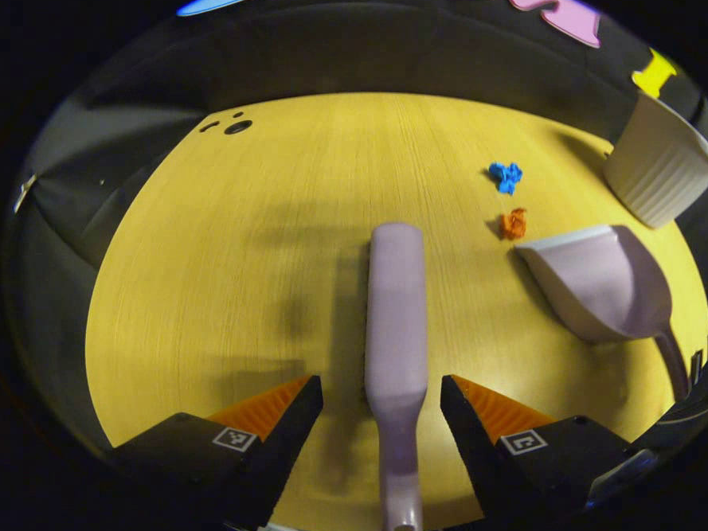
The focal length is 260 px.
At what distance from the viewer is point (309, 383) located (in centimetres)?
12.9

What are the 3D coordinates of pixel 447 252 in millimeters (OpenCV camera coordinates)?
(86, -13, 221)

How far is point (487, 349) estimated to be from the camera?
17.5 cm

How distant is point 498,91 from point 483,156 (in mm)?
277

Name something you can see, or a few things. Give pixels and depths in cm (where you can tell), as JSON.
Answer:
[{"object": "yellow desktop", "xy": [228, 278], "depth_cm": 21.5}, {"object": "dustpan", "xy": [607, 281]}, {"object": "bin", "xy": [659, 171]}, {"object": "pale pink broom", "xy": [396, 318], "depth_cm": 14.2}]

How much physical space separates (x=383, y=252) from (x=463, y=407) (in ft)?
0.383

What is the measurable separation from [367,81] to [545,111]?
0.423m

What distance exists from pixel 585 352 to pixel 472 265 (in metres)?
0.163

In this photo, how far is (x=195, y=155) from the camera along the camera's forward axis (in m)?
0.332

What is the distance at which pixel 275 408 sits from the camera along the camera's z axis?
95mm

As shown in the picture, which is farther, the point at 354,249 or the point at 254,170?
the point at 254,170

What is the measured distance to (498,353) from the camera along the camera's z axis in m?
0.172

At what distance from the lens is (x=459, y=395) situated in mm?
107

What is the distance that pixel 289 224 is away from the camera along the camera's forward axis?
0.242 m

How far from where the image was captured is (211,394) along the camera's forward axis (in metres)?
0.161

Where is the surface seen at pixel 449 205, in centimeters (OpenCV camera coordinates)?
(10.0, -7.2, 24.9)

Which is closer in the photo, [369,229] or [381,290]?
[381,290]
